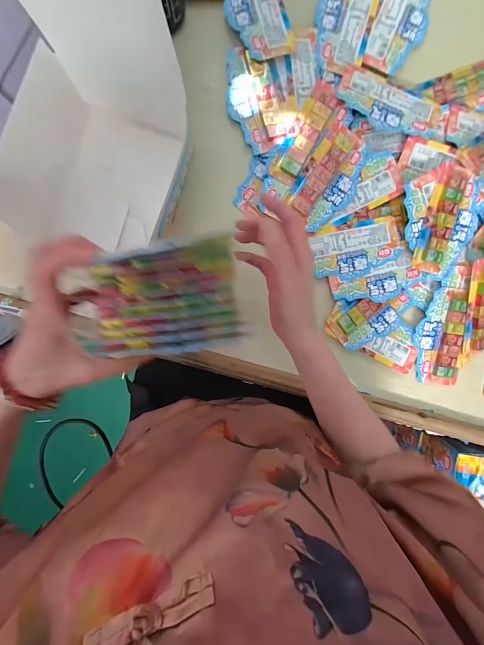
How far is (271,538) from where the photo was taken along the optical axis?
0.575 feet

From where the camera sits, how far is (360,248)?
427 mm

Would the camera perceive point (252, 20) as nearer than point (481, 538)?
No

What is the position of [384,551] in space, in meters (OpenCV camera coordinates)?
(0.095, 0.154, 0.196)

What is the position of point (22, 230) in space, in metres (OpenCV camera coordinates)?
(-0.260, -0.109, 0.348)

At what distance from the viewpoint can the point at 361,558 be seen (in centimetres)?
18.3

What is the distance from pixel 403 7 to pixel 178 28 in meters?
0.313

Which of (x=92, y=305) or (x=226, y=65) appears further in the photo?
(x=226, y=65)

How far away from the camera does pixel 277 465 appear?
0.236m

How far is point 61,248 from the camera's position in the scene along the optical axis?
0.222 meters

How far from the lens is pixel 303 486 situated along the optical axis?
8.68 inches

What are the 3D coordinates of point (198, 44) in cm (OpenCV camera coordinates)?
(-6.0, -38.3, 40.4)

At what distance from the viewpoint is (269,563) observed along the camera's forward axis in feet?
0.523

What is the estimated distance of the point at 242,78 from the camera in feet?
1.323

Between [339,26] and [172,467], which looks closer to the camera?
[172,467]

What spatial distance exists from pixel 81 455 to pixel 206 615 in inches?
16.28

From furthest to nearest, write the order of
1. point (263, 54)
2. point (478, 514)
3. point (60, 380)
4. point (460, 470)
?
1. point (460, 470)
2. point (263, 54)
3. point (478, 514)
4. point (60, 380)

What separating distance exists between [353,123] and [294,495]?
468 millimetres

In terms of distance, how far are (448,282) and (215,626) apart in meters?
0.471

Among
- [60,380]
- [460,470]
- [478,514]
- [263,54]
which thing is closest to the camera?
[60,380]

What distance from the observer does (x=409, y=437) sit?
0.603 meters

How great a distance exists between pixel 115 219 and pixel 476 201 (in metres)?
0.526

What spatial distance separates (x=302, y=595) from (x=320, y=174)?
0.432 m
